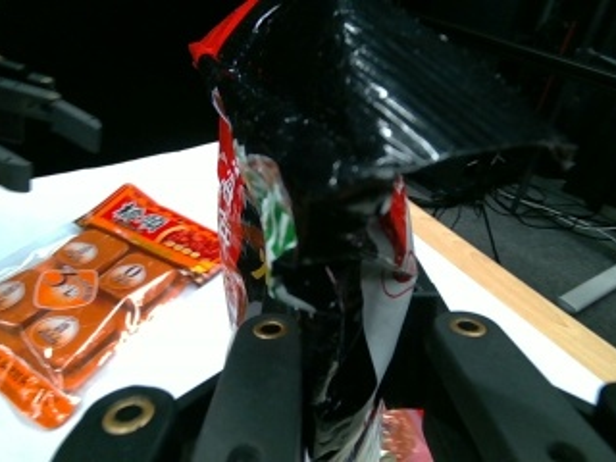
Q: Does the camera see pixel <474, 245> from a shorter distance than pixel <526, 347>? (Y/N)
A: N
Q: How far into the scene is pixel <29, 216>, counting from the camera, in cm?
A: 50.1 cm
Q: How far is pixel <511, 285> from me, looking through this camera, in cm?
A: 48.7 cm
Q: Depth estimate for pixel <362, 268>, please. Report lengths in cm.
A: 6.5 cm
